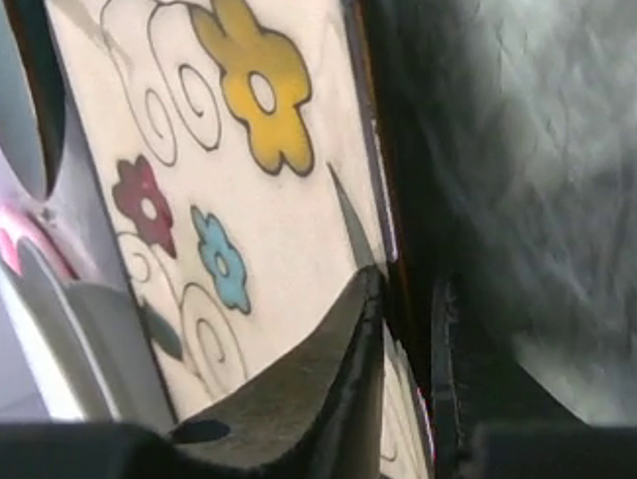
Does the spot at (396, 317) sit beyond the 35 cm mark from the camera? Nope
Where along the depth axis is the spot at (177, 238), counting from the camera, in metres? 0.27 m, roughly.
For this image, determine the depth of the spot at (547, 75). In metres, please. That's 0.11 m.
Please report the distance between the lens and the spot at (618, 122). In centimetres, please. Its depth is about 10 cm.
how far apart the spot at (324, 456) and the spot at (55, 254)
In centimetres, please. Somewhere around 56 cm.
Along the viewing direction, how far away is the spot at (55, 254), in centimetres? I'd estimate 60 cm.
